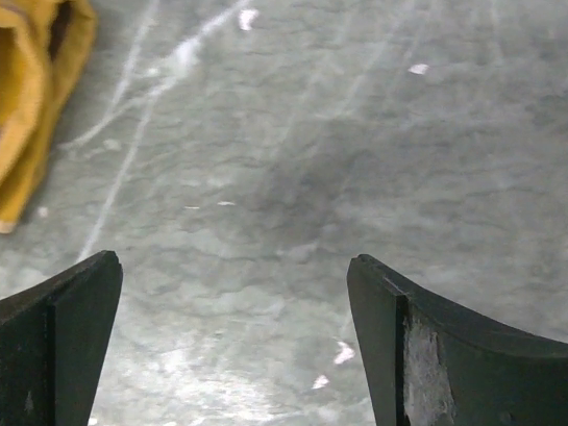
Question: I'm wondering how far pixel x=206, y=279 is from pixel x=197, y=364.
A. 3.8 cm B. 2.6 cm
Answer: A

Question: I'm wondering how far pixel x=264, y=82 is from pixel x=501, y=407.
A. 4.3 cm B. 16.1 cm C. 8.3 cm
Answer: B

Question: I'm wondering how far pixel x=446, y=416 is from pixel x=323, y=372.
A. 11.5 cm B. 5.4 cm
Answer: A

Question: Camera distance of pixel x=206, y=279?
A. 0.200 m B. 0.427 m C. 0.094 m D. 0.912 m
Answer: A

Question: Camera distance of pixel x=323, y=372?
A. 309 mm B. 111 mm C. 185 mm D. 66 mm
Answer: C

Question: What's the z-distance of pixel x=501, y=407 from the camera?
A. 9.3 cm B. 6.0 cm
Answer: B

